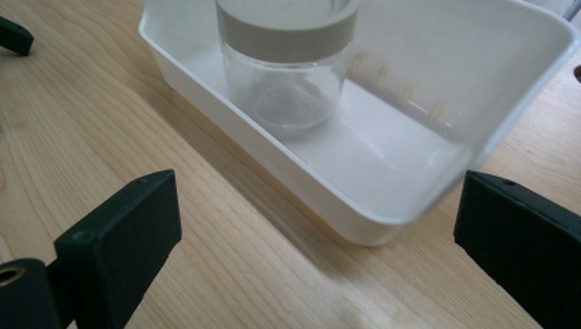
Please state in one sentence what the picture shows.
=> The picture shows a robot gripper positioned before a white plastic container that holds a clear, lidded jar on a wood-grain surface.
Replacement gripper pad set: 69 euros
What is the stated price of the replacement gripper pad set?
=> 69 euros
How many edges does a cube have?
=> Twelve edges
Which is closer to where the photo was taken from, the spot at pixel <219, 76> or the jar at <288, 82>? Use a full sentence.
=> Between the spot at pixel <219, 76> and the jar at <288, 82>, the one closer to the camera is the jar at <288, 82>.
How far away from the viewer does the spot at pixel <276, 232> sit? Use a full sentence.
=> Measured from the camera, the spot at pixel <276, 232> is 17.7 cm away.
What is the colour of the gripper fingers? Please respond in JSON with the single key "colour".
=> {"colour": "black"}
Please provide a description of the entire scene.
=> A white plastic tray rests on a light wood-grain surface, and a clear jar with a grey lid stands inside it. Two dark gripper fingers extend into view from the left and right sides. Parts of other dark objects are visible near the upper edges of the photo.
